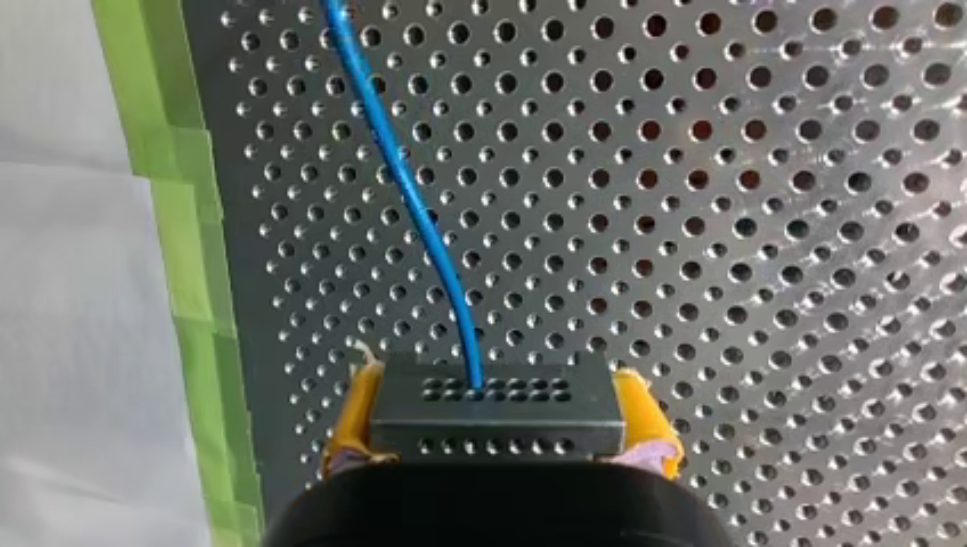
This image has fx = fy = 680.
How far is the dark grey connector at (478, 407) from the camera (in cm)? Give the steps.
Real size ≈ 4.3 cm
Edges: (375, 407), (619, 407)
Size in the image = 619 − 375 = 244 px
Distance = focal length × real size ÷ size in the image = 680 × 4.3 ÷ 244 = 12.0 cm
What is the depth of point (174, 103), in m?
0.341
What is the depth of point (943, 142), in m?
0.258
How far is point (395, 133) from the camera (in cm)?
31.5
